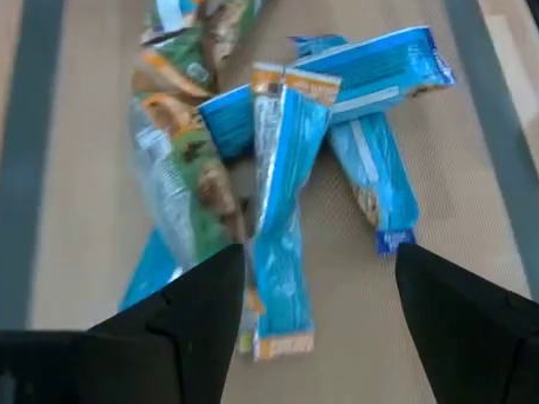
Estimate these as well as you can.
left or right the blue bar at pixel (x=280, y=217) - left
